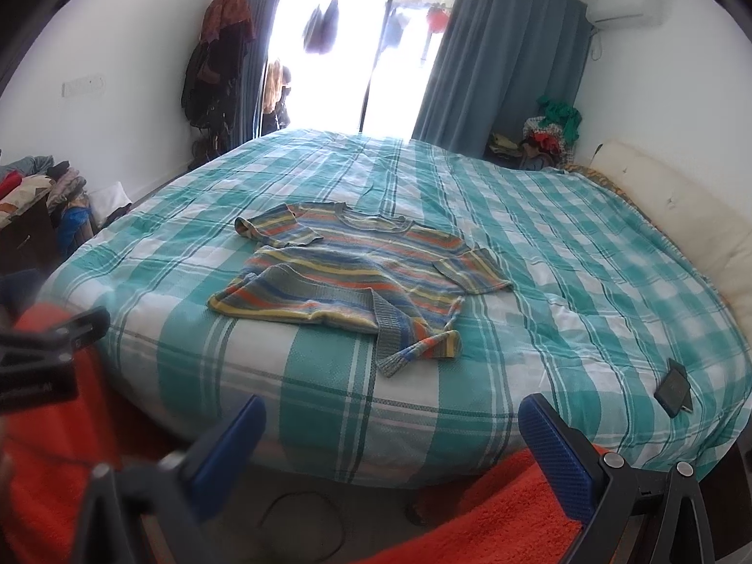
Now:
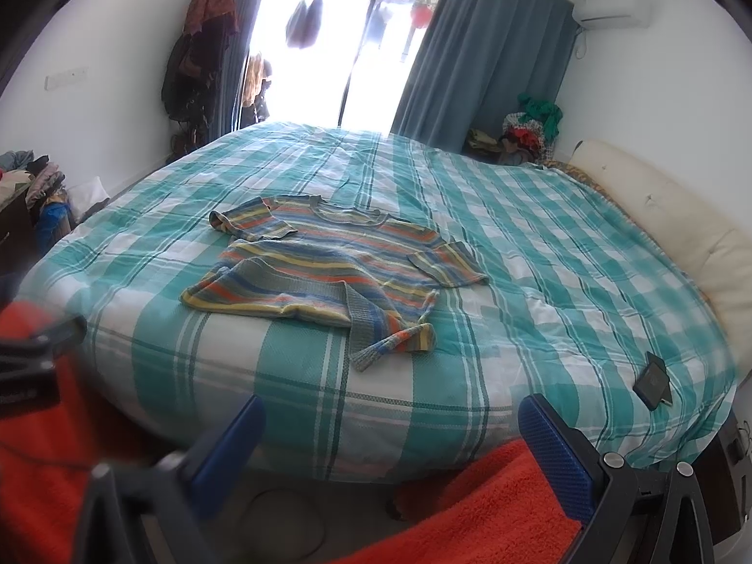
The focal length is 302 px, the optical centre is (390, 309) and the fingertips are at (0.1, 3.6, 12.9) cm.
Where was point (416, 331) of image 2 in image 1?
[442, 338]
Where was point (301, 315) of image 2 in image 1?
[329, 321]
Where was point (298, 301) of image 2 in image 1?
[325, 308]
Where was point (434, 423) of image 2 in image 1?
[459, 428]
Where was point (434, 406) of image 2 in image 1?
[459, 411]
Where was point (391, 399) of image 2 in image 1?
[416, 405]
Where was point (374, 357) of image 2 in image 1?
[401, 363]
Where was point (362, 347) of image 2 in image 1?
[389, 353]
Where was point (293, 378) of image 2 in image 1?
[321, 383]
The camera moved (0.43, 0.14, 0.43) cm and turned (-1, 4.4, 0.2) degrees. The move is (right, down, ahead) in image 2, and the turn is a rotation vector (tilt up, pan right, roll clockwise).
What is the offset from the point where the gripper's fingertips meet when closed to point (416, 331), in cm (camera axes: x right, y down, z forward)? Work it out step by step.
Match in image 1: (442, 338)
Lens distortion: small
Corrected for the turn = (442, 338) rotated by (1, -4.4, -0.2) degrees = (418, 332)
Shift in x = 418 - 416 = 2 px, too small to triangulate
Depth: about 35.5 cm
Right of the camera = (x - centre x) * depth / focal length = (416 - 390) * 35.5 / 302 = 3.1 cm
Down from the camera = (y - centre y) * depth / focal length = (331 - 309) * 35.5 / 302 = 2.6 cm
From the fingertips = (right, down, depth) - fingertips = (3.1, 2.6, 35.5) - (0.1, 3.6, 12.9) = (3.0, -1.0, 22.6) cm
Would the fingertips close on that exact spot? no
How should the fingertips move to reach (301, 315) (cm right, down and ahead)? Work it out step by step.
Match in image 1: (329, 321)
Lens distortion: small
Corrected for the turn = (329, 321) rotated by (1, -4.4, -0.2) degrees = (305, 316)
Shift in x = 305 - 301 = 4 px, too small to triangulate
Depth: about 33.1 cm
Right of the camera: about -10.0 cm
Down from the camera: about 0.7 cm
From the fingertips = (right, down, depth) - fingertips = (-10.0, 0.7, 33.1) - (0.1, 3.6, 12.9) = (-10.1, -2.9, 20.2) cm
Would the fingertips close on that exact spot? no
